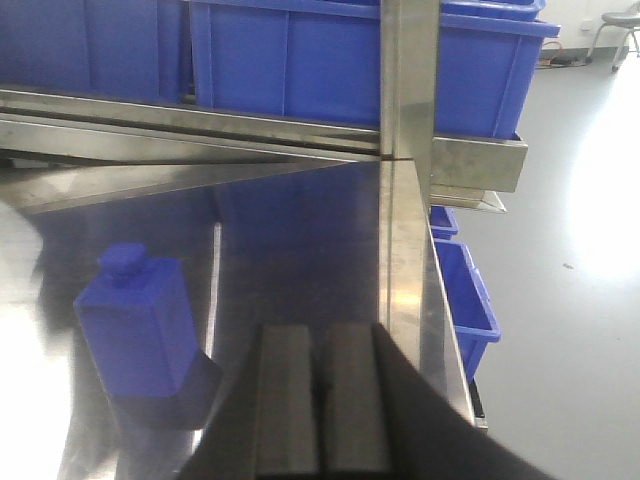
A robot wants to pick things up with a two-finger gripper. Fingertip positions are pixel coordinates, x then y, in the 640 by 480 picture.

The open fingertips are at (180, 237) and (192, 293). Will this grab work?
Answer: No

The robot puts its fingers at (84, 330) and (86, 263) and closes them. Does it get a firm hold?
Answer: No

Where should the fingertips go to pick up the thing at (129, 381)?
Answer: [[56, 324], [204, 282]]

